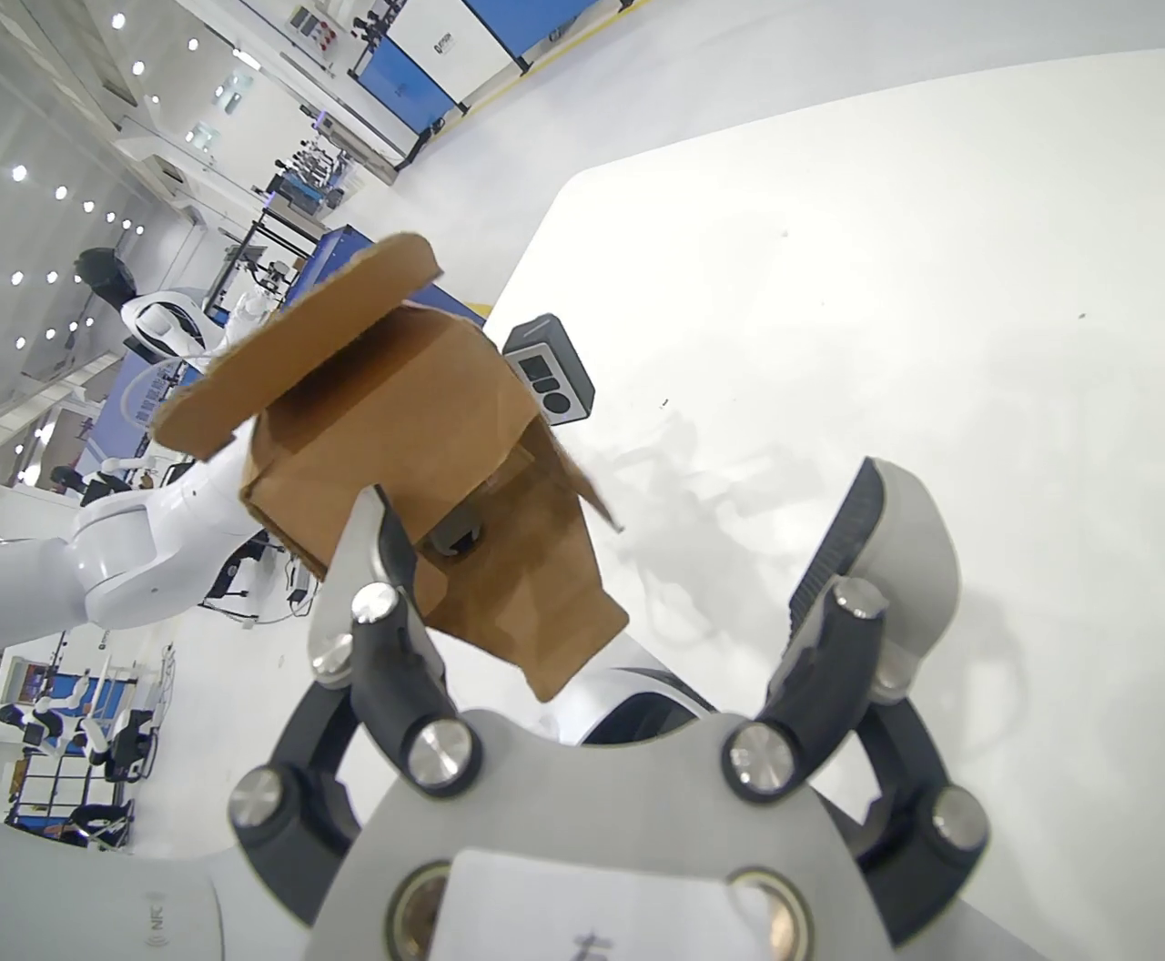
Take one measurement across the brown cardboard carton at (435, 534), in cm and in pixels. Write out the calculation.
Actual size ≈ 12.9 cm
Edges: (276, 320), (554, 693)
Size in the image = √((554 - 276)² + (693 - 320)²) = 465 px
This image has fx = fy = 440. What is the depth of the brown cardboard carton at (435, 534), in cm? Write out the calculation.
Depth = focal length × actual size / size in the image = 440 × 12.9 / 465 = 12.2 cm
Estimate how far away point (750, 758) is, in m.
0.054
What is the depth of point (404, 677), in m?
0.071
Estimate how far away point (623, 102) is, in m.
2.484
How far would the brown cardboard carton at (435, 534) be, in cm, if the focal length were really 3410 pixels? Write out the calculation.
Depth = focal length × actual size / size in the image = 3410 × 12.9 / 465 = 94.6 cm
